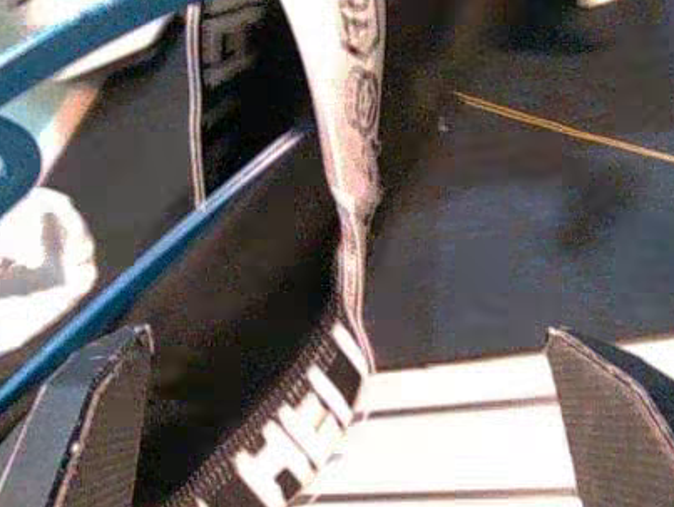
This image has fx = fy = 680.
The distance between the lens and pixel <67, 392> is 3.3 in.
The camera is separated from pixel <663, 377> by 3.6 in.
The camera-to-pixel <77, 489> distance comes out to 2.9 in.
